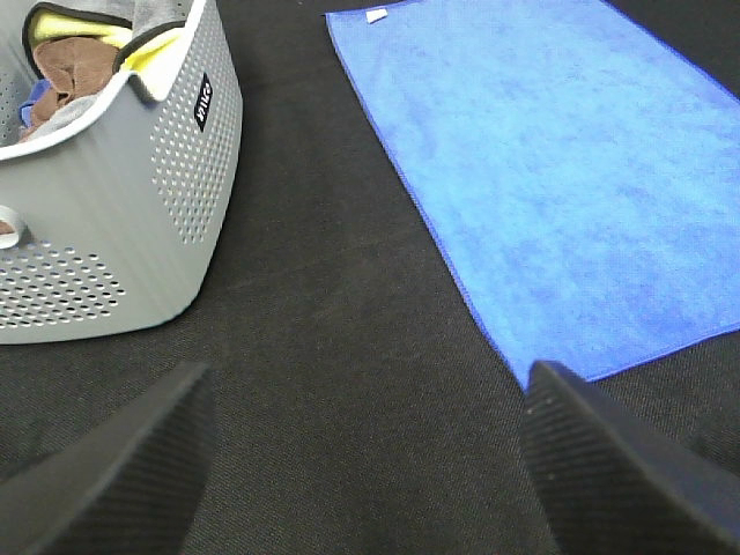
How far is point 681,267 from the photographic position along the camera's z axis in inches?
17.10

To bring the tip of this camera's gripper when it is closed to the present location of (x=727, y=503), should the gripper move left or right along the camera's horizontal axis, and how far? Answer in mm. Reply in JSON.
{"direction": "right", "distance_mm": 44}

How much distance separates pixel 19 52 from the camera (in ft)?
1.943

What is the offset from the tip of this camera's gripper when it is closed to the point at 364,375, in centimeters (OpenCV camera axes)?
(-0.2, 5.5, 28.4)

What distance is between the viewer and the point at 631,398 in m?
0.373

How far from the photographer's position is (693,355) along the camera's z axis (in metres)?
0.388

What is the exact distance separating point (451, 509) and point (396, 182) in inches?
11.44

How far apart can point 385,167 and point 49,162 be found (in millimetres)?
304

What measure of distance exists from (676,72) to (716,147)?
118 mm

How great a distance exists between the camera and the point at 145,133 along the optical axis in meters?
0.375

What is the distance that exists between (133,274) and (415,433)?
0.719ft

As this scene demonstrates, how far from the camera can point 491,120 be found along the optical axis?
57.1 cm

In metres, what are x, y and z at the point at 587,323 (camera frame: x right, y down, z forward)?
(0.158, 0.051, 0.412)

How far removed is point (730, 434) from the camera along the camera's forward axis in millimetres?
351

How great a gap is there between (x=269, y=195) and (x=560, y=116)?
294 millimetres

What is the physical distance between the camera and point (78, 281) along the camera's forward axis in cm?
39.1

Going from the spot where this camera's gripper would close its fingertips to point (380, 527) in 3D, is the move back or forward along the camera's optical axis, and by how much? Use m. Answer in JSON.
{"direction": "forward", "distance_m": 0.217}

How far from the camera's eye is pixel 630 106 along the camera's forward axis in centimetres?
56.1

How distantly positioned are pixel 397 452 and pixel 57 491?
1.035 feet

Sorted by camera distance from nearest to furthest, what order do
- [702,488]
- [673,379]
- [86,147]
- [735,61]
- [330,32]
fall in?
[702,488] → [86,147] → [673,379] → [735,61] → [330,32]

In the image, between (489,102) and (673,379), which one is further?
(489,102)

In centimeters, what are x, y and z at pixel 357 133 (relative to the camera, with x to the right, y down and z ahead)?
(-1.0, -12.2, 58.5)

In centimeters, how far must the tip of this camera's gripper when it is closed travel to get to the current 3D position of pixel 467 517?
25.5

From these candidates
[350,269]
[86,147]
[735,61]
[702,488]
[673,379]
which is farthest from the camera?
[735,61]

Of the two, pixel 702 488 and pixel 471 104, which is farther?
pixel 471 104

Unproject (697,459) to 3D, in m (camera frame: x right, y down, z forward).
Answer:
(0.047, 0.030, 0.082)
